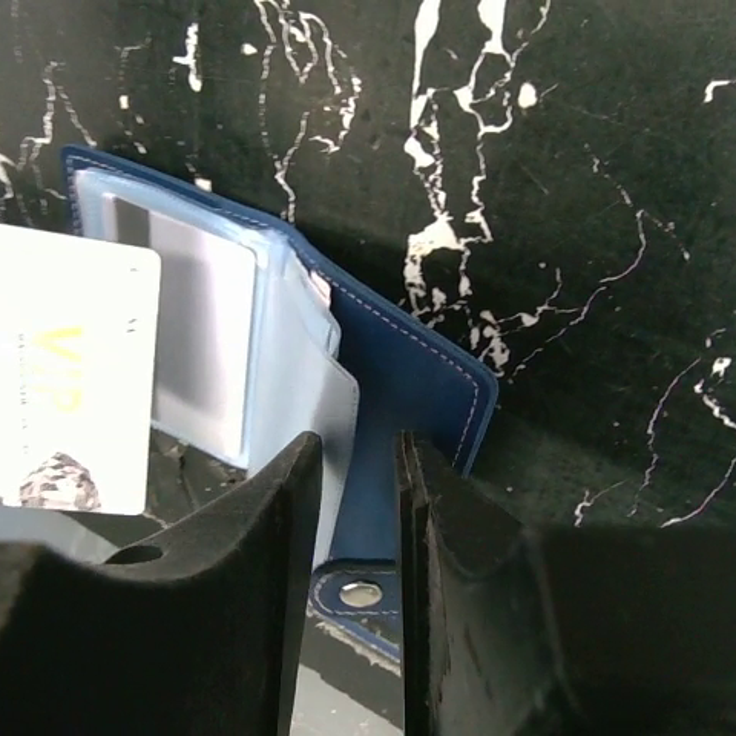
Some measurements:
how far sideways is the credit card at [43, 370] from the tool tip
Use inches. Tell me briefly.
Roughly 3.2 inches to the left for the credit card at [43, 370].
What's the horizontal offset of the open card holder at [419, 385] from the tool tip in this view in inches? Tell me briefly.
0.6 inches to the right, roughly.
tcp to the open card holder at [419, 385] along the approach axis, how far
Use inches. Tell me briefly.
0.7 inches ahead.
